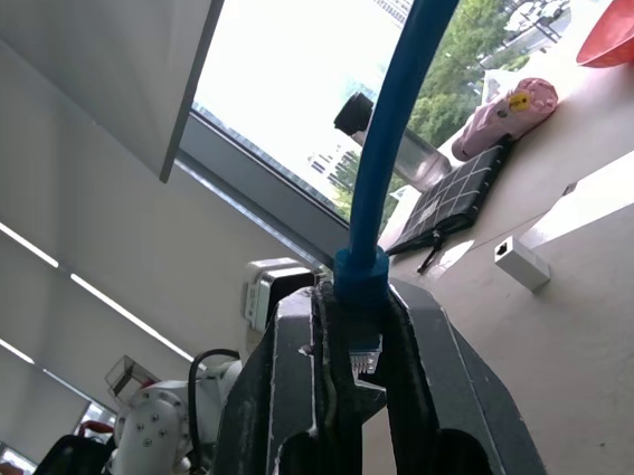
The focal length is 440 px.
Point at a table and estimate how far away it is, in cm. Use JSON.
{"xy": [579, 352], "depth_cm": 23.5}
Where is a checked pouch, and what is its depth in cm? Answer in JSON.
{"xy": [455, 200], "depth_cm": 51.7}
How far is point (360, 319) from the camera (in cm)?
8.7
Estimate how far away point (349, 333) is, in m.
0.088
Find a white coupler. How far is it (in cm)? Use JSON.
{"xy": [521, 263], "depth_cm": 29.7}
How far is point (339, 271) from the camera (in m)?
0.084
